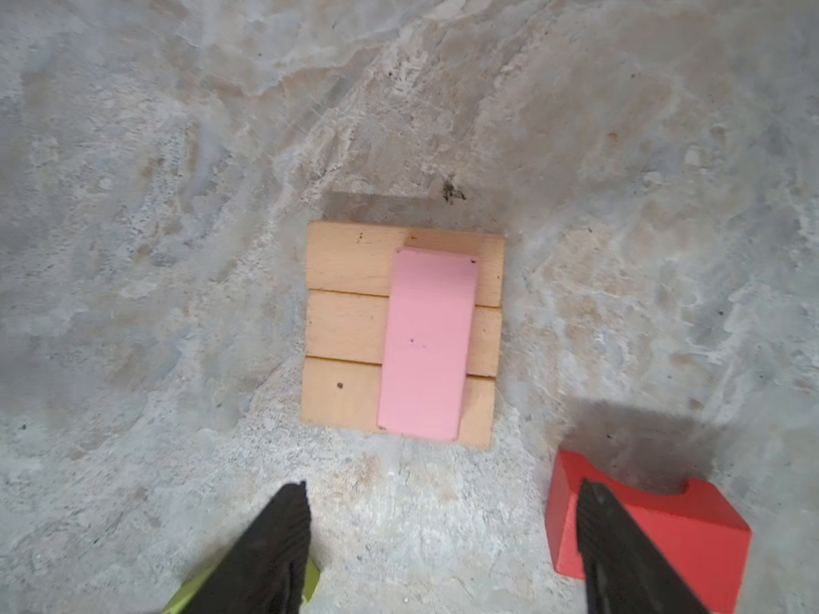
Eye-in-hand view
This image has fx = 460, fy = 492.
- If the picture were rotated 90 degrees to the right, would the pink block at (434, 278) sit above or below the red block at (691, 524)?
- Above
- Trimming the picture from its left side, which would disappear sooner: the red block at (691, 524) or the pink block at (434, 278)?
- The pink block
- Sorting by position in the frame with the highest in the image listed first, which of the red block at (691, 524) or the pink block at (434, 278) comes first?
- The pink block
